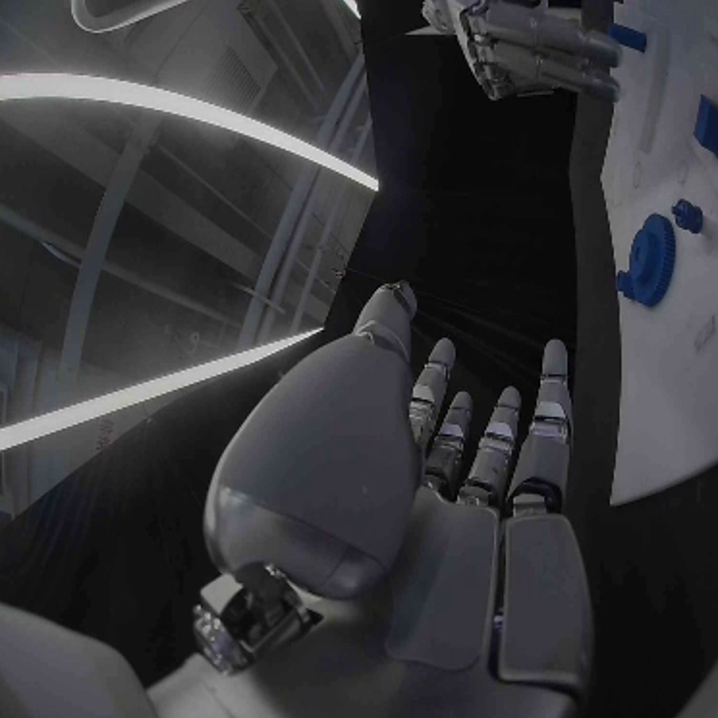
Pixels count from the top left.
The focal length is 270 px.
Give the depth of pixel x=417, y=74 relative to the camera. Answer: Its depth is about 38.9 in.
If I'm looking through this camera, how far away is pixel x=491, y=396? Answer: The depth is 37.0 in.
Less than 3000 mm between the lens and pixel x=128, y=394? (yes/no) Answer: yes
